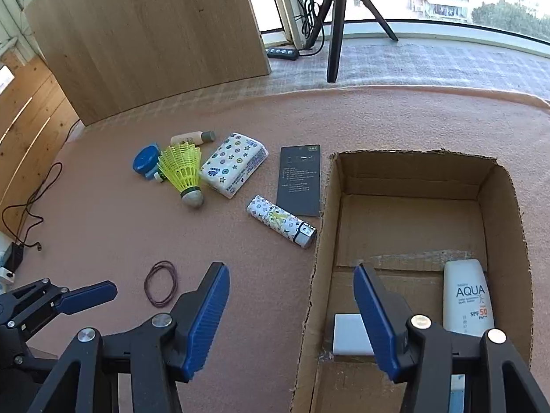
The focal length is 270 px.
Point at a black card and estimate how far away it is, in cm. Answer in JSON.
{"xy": [300, 162], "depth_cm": 32.3}
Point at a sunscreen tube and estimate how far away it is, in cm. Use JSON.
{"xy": [468, 314], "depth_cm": 16.8}
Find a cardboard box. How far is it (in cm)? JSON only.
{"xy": [407, 213], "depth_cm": 25.3}
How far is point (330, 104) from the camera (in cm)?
36.6
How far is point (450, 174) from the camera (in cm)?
22.8
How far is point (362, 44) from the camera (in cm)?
44.6
